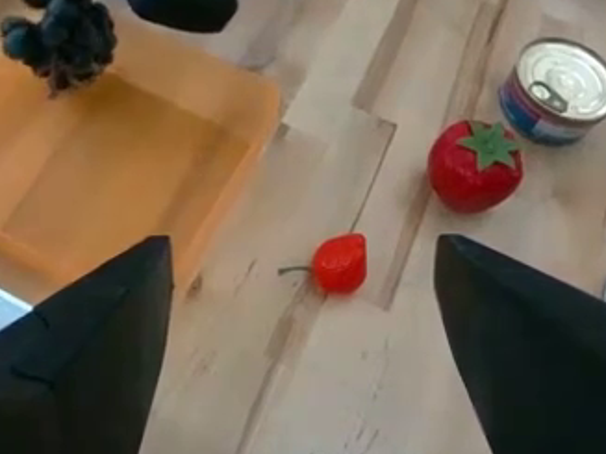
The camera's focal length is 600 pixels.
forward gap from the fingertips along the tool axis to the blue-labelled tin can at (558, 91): 14.7 inches
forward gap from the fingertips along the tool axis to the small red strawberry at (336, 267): 9.9 inches
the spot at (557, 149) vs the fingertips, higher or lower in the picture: higher
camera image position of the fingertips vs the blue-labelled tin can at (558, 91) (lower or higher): lower
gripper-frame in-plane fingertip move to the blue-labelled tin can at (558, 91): 9.2 inches to the right, then 2.5 inches down
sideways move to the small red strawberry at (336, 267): 1.7 inches to the right
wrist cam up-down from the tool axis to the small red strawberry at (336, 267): 6.0 inches down
